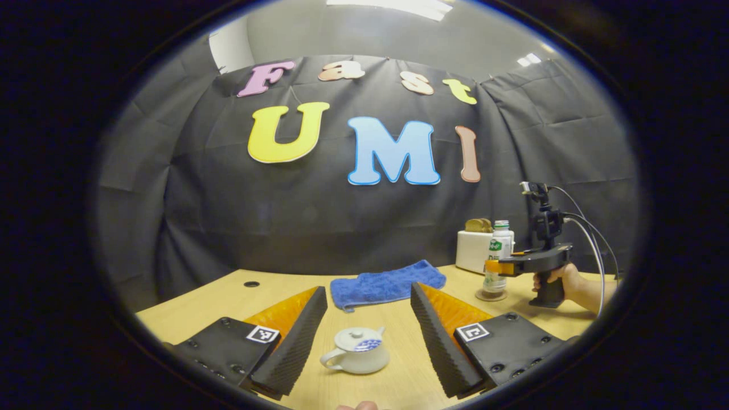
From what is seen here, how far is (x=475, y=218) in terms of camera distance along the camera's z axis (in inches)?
28.93

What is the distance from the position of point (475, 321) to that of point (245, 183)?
2.519 feet

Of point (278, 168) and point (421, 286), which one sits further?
point (278, 168)

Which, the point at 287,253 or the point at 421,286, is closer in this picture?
the point at 421,286

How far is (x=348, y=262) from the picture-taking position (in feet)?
2.158

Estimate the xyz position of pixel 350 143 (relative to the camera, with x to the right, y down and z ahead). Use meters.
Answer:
(-0.069, -0.286, 0.664)

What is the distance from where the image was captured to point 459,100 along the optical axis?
784mm

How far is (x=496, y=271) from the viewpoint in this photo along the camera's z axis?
1.136 ft

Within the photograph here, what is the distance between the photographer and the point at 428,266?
0.598m

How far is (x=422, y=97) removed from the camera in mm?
742

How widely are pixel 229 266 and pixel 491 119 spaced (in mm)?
1630

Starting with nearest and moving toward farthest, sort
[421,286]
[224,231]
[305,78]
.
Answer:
[421,286] → [224,231] → [305,78]

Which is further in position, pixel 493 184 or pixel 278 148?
pixel 493 184

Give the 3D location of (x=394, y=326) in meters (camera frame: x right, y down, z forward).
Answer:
(0.055, 0.280, 0.310)

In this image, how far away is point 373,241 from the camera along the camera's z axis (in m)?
0.668

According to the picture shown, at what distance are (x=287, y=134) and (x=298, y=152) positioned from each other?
0.120 meters

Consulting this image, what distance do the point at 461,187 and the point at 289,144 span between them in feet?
2.430

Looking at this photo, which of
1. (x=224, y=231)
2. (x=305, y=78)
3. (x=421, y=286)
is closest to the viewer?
(x=421, y=286)

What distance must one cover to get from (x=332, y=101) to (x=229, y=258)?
2.936 feet

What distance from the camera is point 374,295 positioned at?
433 millimetres

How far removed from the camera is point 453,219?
2.341ft

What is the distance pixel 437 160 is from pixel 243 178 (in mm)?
791

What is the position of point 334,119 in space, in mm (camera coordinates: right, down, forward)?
(-140, -416, 667)
